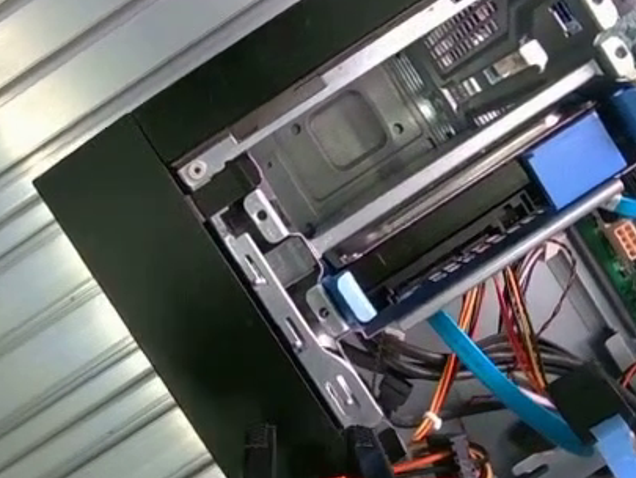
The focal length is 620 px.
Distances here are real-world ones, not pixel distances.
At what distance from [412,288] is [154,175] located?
9.1 cm

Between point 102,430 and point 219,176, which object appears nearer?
point 219,176

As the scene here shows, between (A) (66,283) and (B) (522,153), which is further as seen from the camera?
(A) (66,283)

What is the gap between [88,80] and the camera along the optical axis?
342 millimetres

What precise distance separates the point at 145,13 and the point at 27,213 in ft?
0.44

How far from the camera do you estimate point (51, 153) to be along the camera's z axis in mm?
344

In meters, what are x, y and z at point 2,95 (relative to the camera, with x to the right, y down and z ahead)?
(-0.182, -0.083, 0.340)

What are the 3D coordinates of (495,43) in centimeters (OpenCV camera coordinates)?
(7.3, -8.1, 26.0)

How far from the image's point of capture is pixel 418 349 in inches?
11.47

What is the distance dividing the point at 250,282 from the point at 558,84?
116 millimetres

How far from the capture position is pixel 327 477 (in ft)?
0.61

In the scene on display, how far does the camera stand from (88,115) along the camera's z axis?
0.34m

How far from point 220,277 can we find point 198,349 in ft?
0.07

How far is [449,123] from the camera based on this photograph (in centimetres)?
35.4

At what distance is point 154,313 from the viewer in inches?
7.07

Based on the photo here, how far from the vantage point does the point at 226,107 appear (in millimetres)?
176

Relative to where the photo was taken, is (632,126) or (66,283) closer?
(632,126)

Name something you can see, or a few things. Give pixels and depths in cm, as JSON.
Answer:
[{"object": "disk", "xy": [457, 230], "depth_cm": 20.5}]
